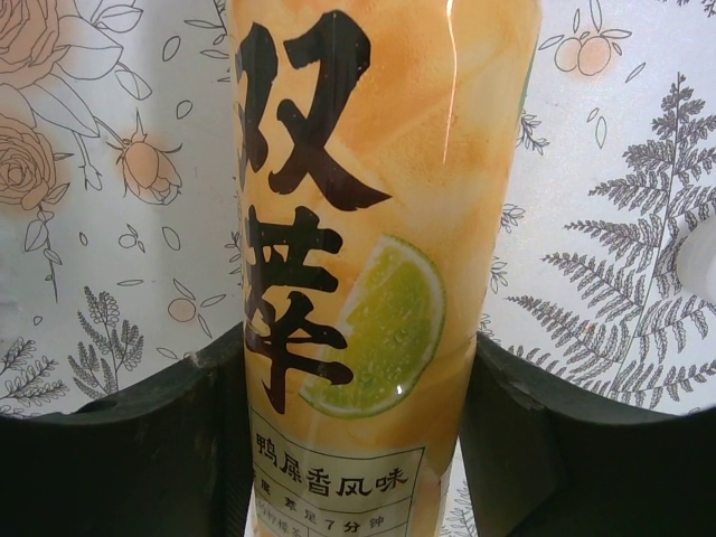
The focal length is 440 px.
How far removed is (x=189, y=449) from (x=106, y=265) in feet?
0.29

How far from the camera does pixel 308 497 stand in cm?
10.0

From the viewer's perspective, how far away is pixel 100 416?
0.06m

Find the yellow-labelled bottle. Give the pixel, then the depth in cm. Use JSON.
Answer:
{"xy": [380, 168], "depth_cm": 7.5}

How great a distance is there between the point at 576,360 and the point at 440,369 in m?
0.10

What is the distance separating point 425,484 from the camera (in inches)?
4.09

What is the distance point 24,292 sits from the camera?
0.469 feet

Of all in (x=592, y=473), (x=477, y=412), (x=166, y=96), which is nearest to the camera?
(x=592, y=473)

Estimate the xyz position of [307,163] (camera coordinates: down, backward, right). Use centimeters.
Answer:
(-1.8, -7.7, -0.8)

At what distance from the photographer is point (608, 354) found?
0.546 ft

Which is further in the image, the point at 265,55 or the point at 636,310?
the point at 636,310

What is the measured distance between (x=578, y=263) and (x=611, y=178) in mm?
30

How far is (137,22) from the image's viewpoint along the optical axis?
11.5 cm

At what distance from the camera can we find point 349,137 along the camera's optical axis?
7.4 cm

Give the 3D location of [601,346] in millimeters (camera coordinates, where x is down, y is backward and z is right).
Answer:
(29, -165, 94)

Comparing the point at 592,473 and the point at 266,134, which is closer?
the point at 592,473

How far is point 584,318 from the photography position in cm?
15.9

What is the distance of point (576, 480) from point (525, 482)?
1.8cm
